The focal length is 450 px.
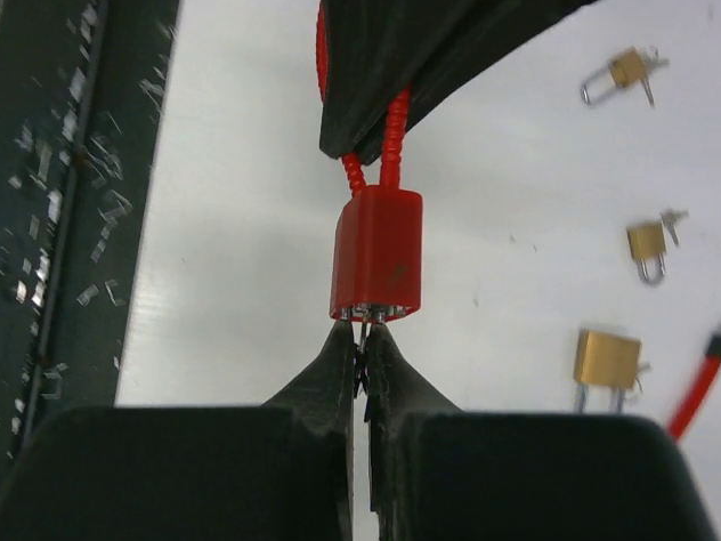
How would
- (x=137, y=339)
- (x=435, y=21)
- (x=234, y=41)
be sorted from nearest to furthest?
(x=435, y=21)
(x=137, y=339)
(x=234, y=41)

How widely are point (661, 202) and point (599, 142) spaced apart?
9.4 cm

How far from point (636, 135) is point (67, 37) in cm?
45.6

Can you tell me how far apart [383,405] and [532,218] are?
32.6cm

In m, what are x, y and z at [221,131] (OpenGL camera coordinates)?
(-0.087, 0.087, -0.282)

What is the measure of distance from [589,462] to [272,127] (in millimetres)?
293

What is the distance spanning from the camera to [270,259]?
29.0 centimetres

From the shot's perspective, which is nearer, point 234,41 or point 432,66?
point 432,66

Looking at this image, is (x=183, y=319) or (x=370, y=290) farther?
(x=183, y=319)

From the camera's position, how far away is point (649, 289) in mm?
415

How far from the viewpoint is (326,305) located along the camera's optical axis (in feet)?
0.99

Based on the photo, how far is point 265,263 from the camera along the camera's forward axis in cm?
28.8

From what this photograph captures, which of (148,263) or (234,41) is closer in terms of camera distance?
(148,263)

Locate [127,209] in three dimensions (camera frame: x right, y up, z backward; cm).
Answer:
(-14.4, 3.8, -27.5)

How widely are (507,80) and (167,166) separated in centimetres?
27.1

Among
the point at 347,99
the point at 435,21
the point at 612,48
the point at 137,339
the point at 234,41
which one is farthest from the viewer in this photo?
the point at 612,48

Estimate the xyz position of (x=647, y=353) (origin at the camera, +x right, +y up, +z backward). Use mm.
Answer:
(269, -77, -410)

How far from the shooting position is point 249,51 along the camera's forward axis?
290 millimetres

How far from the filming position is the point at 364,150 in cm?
14.2

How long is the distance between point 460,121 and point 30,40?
0.28 m

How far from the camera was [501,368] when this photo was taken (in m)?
0.35

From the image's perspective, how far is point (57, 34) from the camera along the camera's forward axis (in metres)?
0.25

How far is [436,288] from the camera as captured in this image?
1.089 ft
